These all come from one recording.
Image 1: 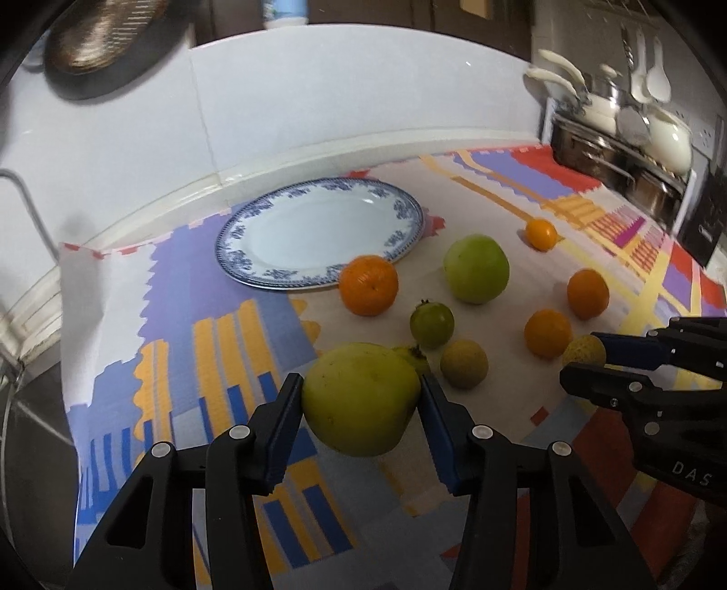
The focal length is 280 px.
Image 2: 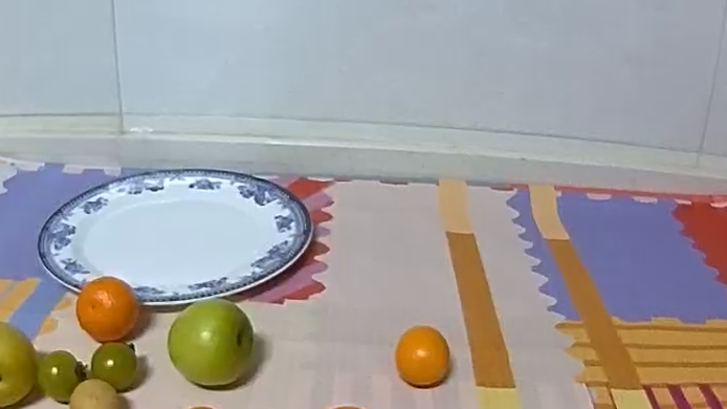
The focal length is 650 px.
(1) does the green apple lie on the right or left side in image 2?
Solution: left
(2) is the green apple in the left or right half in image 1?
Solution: right
